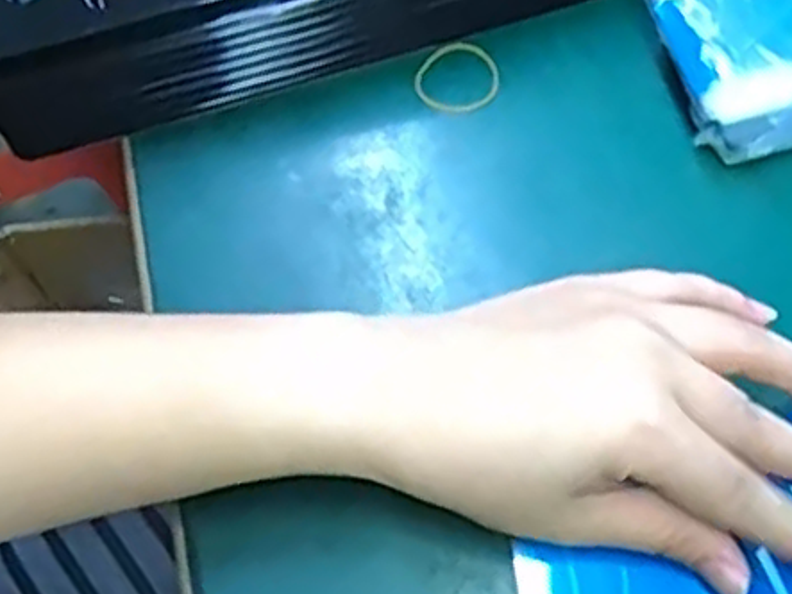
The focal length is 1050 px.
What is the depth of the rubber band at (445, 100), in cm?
42.5
